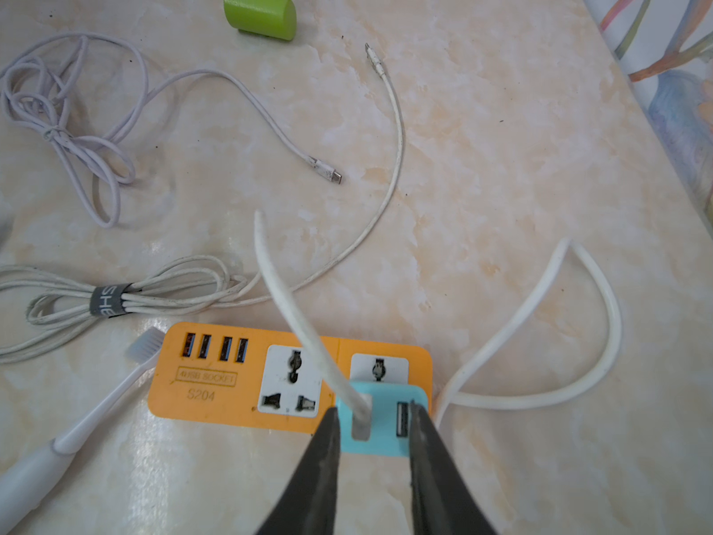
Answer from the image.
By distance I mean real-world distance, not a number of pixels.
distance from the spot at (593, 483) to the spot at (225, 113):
15 inches
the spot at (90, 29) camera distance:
12 inches
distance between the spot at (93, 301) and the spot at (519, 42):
16 inches
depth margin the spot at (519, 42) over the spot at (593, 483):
4 inches
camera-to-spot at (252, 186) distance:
10 inches
